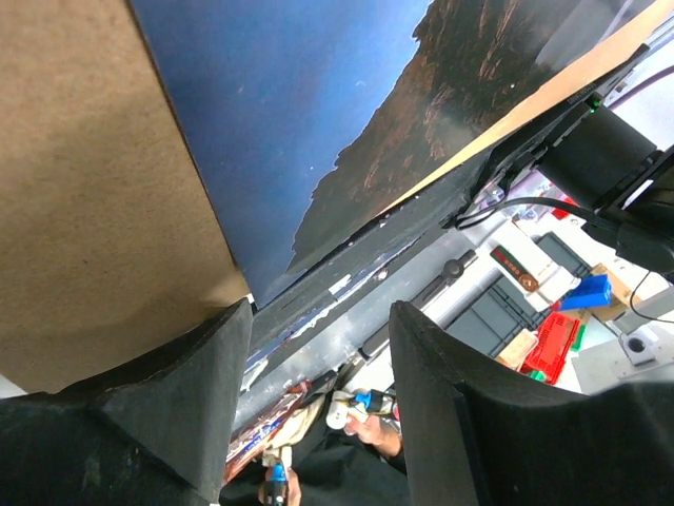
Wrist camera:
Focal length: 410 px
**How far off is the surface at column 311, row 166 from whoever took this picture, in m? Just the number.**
0.101

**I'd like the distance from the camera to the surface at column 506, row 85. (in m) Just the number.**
0.157

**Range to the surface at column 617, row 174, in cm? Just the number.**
27.9

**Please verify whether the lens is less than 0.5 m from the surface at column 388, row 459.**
No

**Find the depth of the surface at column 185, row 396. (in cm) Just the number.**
8.4

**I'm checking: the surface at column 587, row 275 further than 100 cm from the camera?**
Yes

